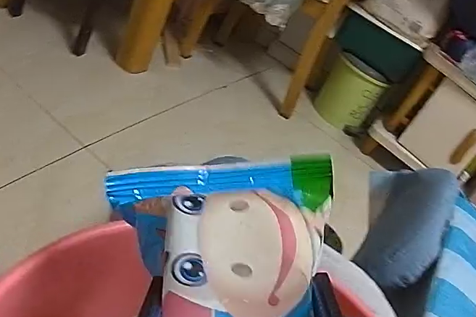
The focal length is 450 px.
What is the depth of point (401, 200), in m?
0.514
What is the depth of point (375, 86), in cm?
147.6
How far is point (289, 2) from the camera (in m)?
1.261
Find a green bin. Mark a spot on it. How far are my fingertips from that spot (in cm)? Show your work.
Where the fingertips would meet: pixel (240, 291), depth ≈ 13.1 cm
Green bin: pixel (354, 87), depth ≈ 150.7 cm
Forward = object depth - fingertip depth = 150.7 - 13.1 = 137.6 cm
Right of the fingertips ≈ 39.8 cm
Down from the fingertips ≈ -34.8 cm
Straight-line distance = sqrt(forward^2 + right^2 + down^2) = sqrt(137.6^2 + 39.8^2 + (-34.8)^2) = 147.4 cm
